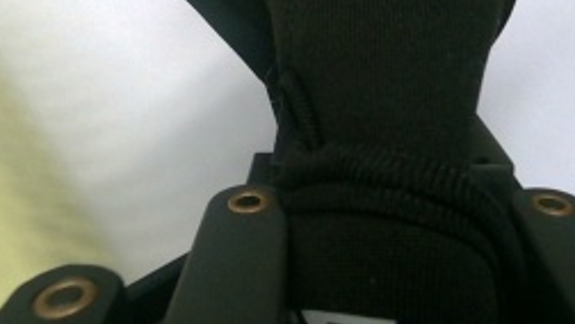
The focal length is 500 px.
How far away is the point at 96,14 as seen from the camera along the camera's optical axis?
0.264 metres

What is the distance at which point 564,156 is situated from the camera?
0.697 ft

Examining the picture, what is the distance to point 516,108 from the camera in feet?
0.729

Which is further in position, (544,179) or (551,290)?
(544,179)

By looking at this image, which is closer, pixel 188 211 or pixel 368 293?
pixel 368 293

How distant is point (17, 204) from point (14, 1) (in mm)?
113

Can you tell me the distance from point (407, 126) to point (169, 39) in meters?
0.202

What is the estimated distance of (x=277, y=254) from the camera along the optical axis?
69 mm

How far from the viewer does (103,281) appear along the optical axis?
0.223 ft

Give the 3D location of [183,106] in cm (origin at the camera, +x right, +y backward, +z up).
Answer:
(-4.9, -24.2, 2.7)

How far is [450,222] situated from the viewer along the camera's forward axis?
0.222 feet

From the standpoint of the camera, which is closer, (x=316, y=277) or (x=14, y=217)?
(x=316, y=277)

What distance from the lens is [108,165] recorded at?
0.774 ft

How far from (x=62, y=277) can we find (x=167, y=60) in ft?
0.641

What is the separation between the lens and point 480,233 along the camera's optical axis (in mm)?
70

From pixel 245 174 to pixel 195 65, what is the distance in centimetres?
6.3

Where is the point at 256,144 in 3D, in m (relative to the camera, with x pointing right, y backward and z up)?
(-0.014, -0.231, 0.008)

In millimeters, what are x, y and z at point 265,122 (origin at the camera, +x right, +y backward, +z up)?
(-10, -234, 19)

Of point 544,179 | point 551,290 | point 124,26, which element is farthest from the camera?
point 124,26

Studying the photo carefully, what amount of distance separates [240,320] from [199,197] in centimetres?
17.3

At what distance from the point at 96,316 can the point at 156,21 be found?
8.71 inches

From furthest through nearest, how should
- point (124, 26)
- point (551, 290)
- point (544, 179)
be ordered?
point (124, 26)
point (544, 179)
point (551, 290)

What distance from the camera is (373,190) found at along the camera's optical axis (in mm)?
71
